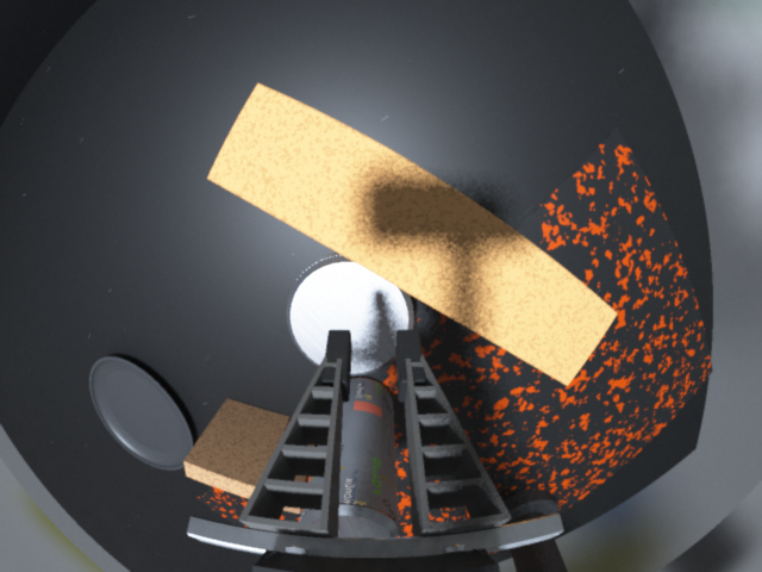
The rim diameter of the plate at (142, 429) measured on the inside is 5.6 inches.
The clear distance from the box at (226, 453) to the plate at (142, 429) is 1.8 inches.
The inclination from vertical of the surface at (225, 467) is 0 degrees.
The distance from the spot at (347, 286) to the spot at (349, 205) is 3.1 inches.
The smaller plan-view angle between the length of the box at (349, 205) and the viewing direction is 60 degrees.
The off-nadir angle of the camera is 15 degrees.
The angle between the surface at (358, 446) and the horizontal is 90 degrees.
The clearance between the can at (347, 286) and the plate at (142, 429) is 6.3 inches.
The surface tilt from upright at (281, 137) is 90 degrees.
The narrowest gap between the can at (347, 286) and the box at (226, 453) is 3.1 inches.
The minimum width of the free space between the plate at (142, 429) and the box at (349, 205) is 8.4 inches.
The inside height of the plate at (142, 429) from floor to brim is 0.4 inches.
